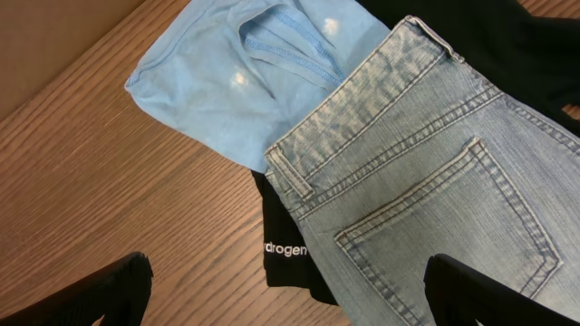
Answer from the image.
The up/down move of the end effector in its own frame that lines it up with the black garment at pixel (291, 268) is 5 in down.
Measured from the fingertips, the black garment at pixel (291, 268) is 7 in away.
